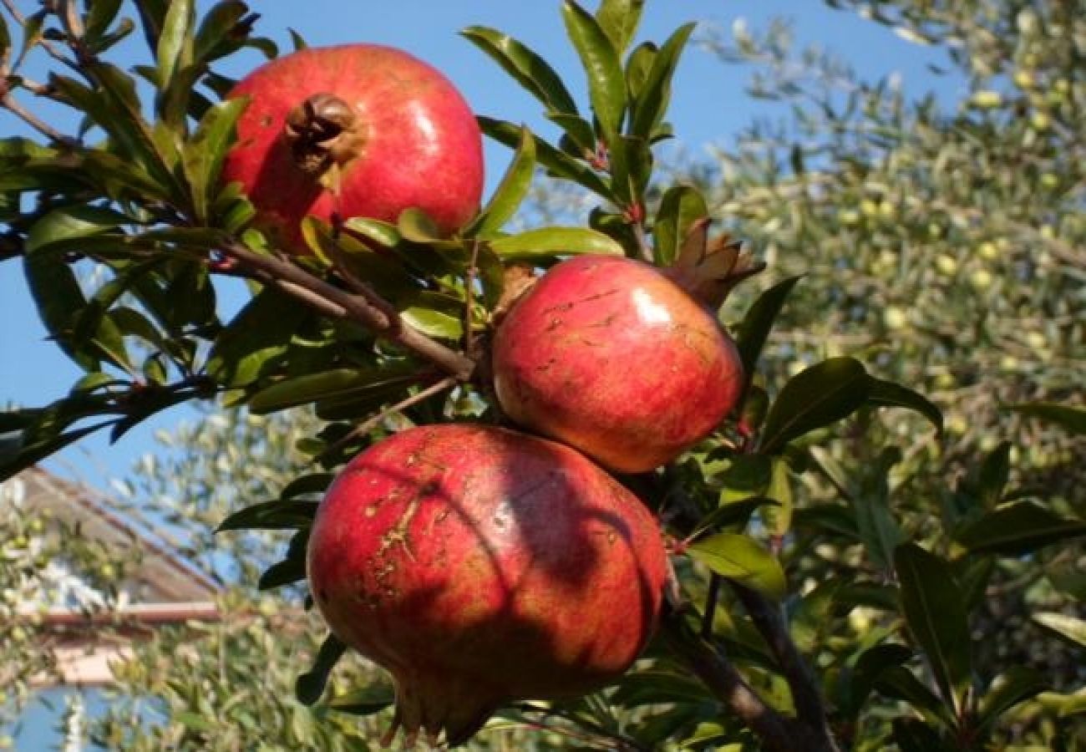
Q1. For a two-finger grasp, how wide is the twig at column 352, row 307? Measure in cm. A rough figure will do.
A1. 1 cm.

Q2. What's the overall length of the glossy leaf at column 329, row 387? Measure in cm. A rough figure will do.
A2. 6 cm.

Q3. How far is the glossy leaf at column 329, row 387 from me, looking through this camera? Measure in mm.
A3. 762 mm.

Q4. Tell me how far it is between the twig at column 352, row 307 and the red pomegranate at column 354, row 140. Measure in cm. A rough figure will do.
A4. 6 cm.

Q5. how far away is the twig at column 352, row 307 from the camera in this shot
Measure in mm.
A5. 731 mm.

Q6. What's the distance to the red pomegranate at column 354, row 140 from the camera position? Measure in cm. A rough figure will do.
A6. 75 cm.

